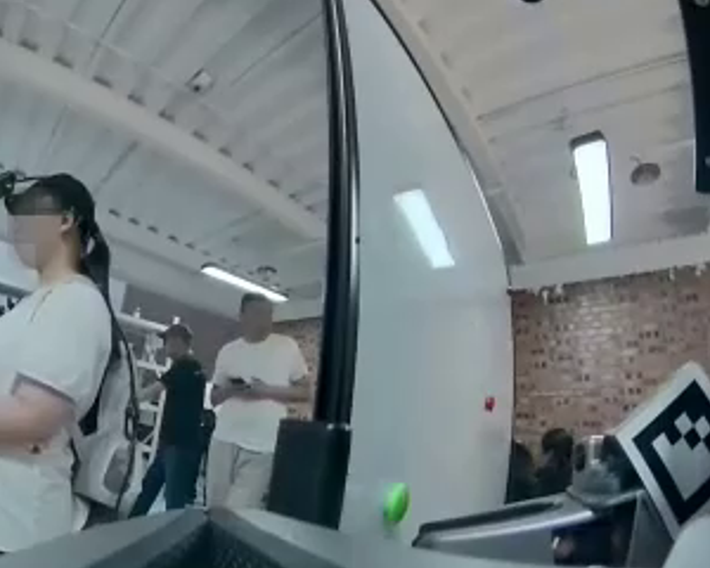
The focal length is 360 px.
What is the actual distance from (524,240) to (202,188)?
3.17 m

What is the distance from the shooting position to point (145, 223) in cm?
376.2

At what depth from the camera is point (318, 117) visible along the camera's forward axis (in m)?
2.54

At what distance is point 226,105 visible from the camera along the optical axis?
7.587 ft

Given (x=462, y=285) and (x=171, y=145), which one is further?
(x=171, y=145)

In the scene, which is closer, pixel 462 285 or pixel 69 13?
pixel 462 285

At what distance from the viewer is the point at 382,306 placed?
284mm

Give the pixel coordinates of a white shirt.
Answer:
[55, 344]

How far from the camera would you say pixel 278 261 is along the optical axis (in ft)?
15.51

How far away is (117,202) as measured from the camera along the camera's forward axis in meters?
3.27

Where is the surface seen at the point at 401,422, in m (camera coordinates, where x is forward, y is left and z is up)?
(0.296, -0.042, -0.112)

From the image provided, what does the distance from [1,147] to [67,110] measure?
102.7 cm

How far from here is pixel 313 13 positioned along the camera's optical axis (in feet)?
5.85

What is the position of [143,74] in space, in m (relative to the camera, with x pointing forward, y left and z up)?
(1.929, 1.257, 1.453)

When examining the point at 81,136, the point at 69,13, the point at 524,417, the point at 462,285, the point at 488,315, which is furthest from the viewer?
the point at 524,417

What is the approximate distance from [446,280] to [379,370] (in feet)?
0.81

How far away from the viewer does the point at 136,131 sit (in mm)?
2100

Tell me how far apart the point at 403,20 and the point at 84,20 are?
174.8cm
